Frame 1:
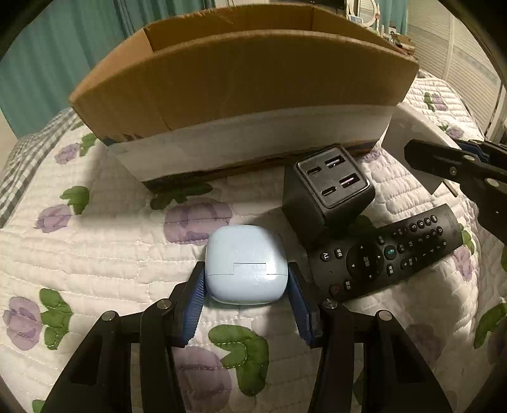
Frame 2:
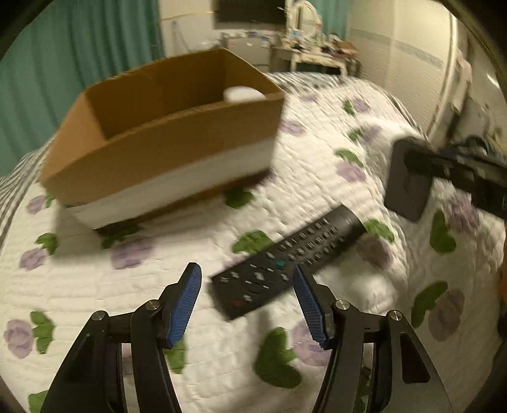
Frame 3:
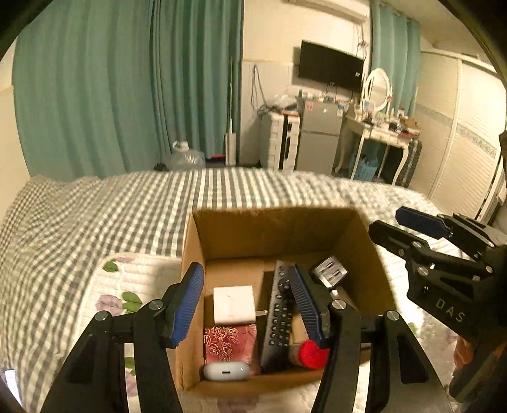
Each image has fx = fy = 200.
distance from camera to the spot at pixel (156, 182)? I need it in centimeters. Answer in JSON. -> {"estimate_cm": 42.4}
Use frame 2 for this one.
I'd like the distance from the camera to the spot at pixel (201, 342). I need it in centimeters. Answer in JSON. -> {"estimate_cm": 12.6}
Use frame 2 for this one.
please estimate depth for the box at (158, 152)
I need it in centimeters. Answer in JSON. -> {"estimate_cm": 12.5}
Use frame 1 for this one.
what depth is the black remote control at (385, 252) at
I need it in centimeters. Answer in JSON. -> {"estimate_cm": 10.6}
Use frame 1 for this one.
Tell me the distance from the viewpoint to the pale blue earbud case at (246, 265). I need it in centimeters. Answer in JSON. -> {"estimate_cm": 10.2}
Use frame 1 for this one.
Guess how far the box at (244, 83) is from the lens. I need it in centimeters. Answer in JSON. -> {"estimate_cm": 7.6}
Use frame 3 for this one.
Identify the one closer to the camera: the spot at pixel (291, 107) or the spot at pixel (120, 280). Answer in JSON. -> {"estimate": "spot at pixel (120, 280)"}
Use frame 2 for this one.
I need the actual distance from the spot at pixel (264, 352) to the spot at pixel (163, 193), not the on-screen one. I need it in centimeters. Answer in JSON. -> {"estimate_cm": 15.3}
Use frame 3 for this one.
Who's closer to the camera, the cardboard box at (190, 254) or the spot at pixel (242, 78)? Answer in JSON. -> {"estimate": "cardboard box at (190, 254)"}
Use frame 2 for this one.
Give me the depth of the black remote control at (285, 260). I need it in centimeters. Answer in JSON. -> {"estimate_cm": 15.8}
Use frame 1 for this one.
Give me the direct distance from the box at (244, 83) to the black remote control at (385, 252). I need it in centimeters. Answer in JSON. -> {"estimate_cm": 13.2}
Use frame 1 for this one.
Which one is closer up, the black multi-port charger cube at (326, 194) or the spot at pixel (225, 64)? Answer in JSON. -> {"estimate": "spot at pixel (225, 64)"}
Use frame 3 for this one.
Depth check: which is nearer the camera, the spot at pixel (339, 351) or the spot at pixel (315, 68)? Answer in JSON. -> {"estimate": "spot at pixel (339, 351)"}
